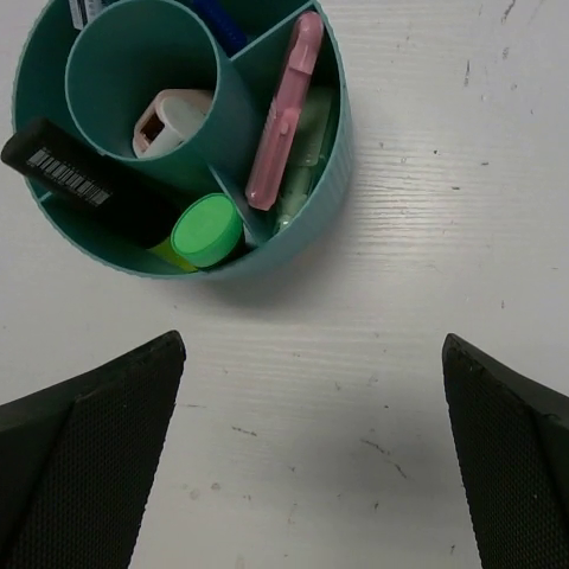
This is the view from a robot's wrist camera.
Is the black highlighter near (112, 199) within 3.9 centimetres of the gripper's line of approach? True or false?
false
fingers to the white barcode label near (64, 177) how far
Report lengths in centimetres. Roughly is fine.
12 centimetres
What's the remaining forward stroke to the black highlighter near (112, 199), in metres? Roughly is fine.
0.08 metres
